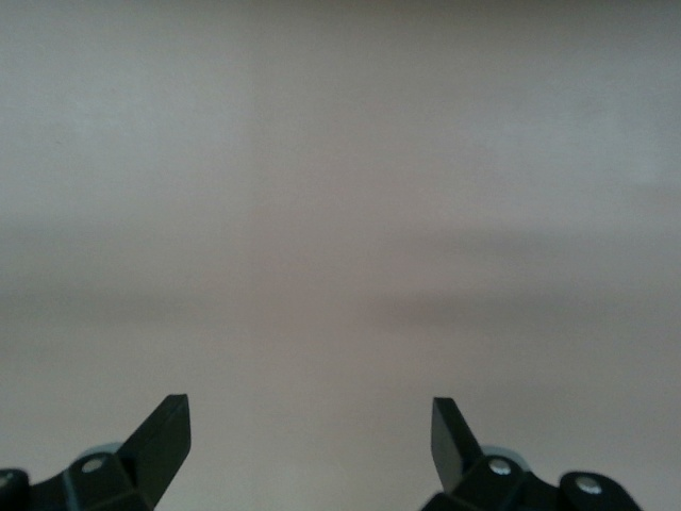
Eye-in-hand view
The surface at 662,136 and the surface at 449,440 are 55 centimeters apart.
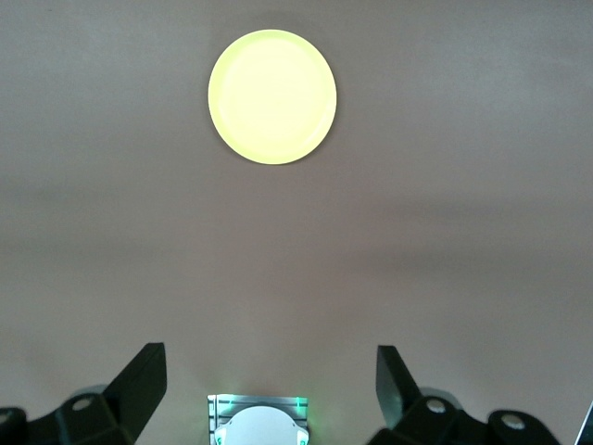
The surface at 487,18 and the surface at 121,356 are 81 centimeters apart.
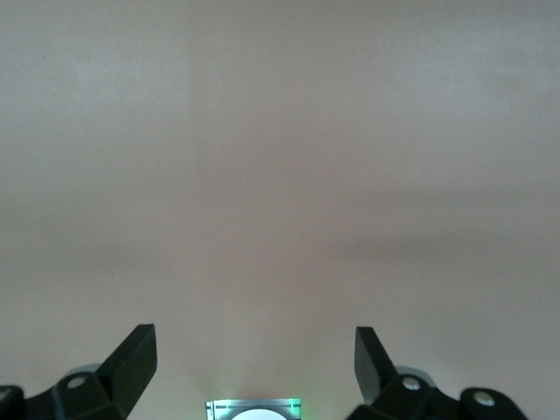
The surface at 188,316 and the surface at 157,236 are 16 centimeters apart.
